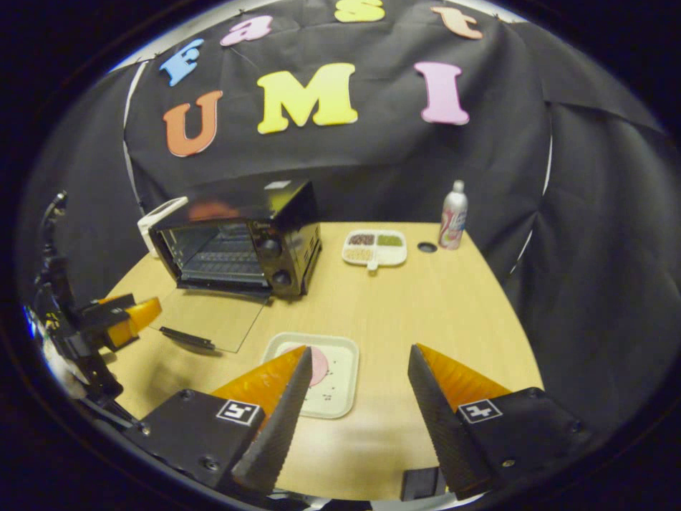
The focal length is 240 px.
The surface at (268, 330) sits 37.5cm from the camera.
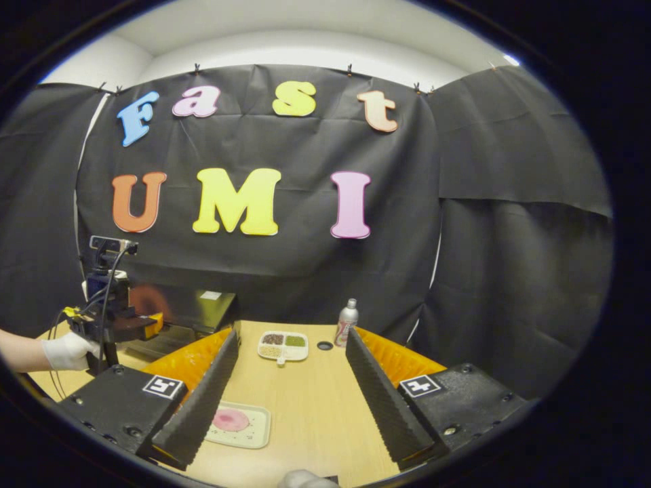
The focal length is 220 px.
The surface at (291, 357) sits 54.3cm from the camera.
